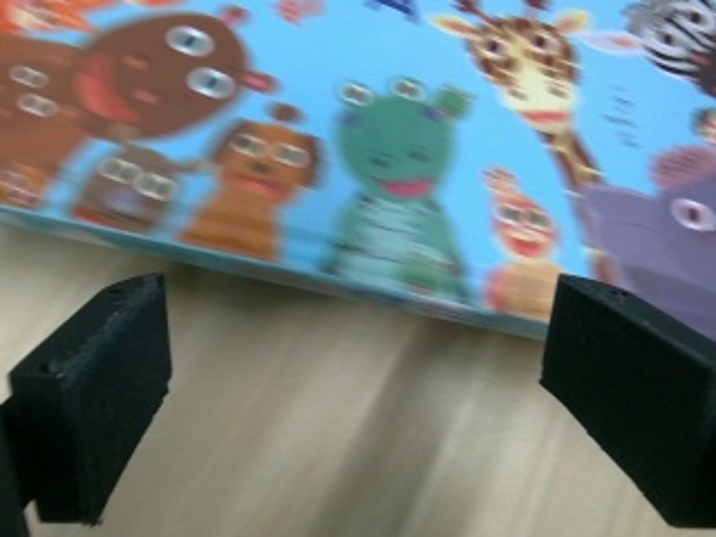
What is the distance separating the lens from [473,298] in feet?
0.394

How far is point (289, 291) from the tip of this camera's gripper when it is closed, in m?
0.037

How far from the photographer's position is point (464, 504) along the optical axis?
13.3 cm

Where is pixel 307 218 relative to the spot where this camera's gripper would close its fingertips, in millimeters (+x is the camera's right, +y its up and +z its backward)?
(-12, 20, -9)

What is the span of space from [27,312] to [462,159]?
133 millimetres

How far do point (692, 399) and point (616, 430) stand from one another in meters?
0.016

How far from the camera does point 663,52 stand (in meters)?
0.183

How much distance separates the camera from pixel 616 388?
0.270ft

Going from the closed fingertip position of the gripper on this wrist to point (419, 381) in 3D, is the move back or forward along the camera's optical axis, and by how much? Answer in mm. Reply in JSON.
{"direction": "forward", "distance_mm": 28}

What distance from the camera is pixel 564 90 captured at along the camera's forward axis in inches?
6.65

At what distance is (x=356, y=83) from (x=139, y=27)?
7.2cm

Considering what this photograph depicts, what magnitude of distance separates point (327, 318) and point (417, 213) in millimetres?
40

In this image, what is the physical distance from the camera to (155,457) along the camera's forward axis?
124mm

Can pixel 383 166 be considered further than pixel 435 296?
Yes

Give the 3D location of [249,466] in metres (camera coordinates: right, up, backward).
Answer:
(-0.029, -0.053, -0.127)

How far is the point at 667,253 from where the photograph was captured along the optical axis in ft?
0.463

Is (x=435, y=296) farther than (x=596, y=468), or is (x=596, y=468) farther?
(x=596, y=468)

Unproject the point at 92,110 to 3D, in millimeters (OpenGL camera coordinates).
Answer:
(-73, 44, -128)

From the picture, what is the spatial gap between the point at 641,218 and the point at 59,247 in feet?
0.563

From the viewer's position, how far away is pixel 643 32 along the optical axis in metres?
0.185

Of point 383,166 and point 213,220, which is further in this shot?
point 383,166

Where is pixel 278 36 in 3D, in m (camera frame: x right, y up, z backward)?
(-0.026, 0.076, -0.158)

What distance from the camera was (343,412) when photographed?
136mm

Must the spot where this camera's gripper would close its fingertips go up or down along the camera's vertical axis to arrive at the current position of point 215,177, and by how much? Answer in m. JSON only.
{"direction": "up", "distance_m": 0.031}
